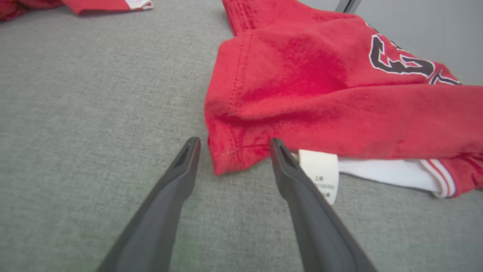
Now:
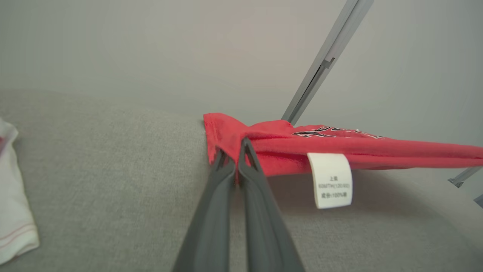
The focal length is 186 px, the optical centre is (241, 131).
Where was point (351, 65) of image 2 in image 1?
out of view
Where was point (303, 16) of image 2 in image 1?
out of view
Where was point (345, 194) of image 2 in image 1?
moved
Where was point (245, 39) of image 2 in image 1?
out of view
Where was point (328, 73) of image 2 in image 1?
out of view
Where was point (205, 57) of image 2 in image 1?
out of view
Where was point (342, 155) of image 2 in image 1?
moved
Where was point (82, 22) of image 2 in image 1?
out of view
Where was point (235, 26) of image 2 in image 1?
out of view
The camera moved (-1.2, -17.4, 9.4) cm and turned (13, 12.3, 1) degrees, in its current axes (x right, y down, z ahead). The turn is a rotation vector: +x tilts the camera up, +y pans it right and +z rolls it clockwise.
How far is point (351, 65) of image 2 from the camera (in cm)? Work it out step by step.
Same point in image 1: out of view, so can't triangulate
Estimated depth ≈ 56.0 cm
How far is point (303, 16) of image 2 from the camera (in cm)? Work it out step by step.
Same point in image 1: out of view, so can't triangulate
Estimated depth ≈ 47.1 cm
